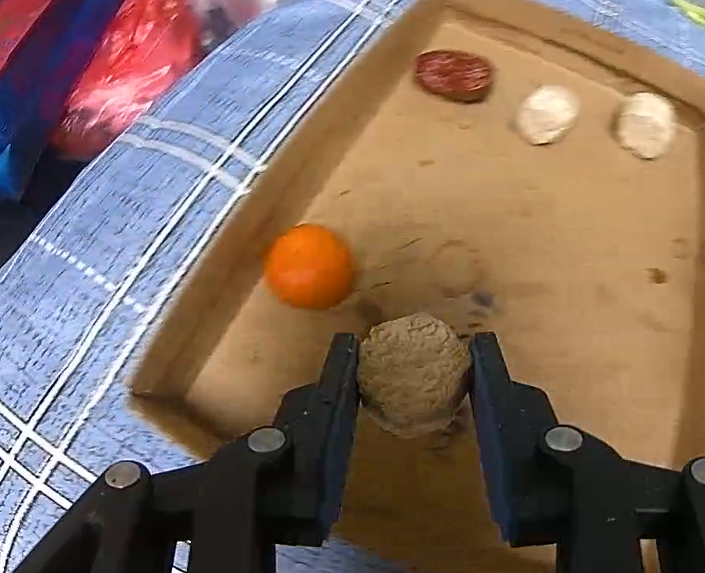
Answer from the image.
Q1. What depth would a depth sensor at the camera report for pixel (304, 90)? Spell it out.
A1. Twenty-four centimetres

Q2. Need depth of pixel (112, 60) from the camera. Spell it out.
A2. Fifty-one centimetres

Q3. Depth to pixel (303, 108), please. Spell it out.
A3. Twenty-four centimetres

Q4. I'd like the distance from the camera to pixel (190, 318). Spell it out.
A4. Sixteen centimetres

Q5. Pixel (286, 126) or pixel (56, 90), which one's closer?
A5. Pixel (286, 126)

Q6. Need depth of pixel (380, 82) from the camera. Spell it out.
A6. Twenty-four centimetres

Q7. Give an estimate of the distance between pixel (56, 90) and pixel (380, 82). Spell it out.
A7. Forty-nine centimetres

